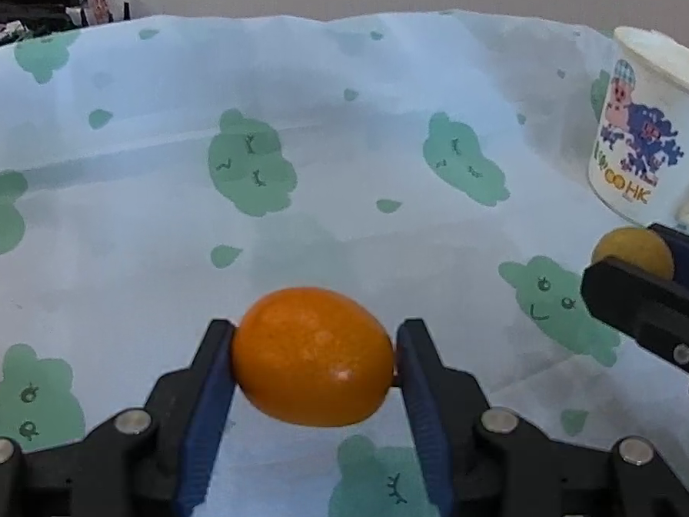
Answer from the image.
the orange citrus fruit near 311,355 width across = 3.8cm
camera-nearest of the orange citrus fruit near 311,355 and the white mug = The orange citrus fruit
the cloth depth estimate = 20.2cm
